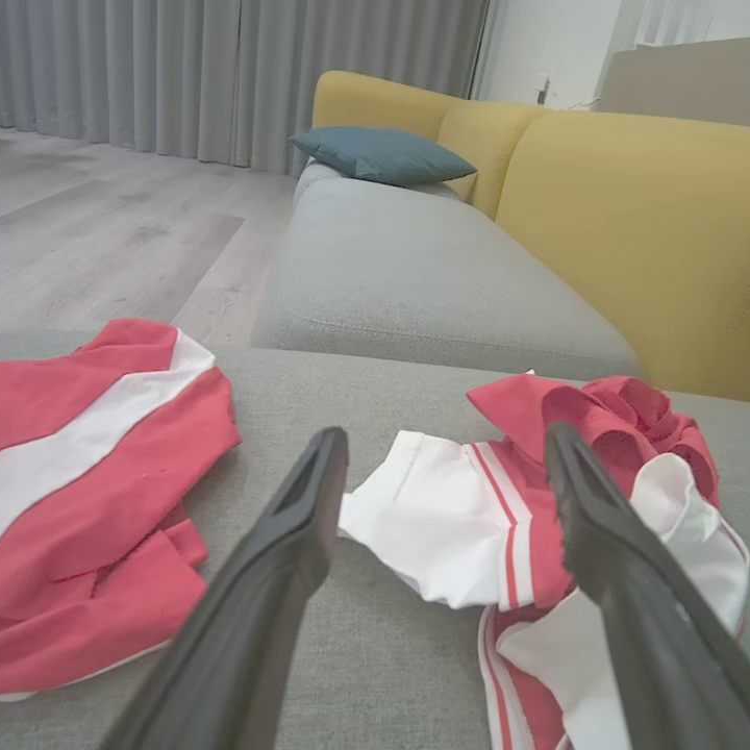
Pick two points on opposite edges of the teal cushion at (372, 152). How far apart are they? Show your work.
Actual size ≈ 65.9 cm
Opposite edges: (290, 137), (475, 172)
Size in the image = √((475 − 290)² + (172 − 137)²) = 188 px
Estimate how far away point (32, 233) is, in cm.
157.3
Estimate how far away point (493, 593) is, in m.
0.21
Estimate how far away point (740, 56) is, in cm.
111.1
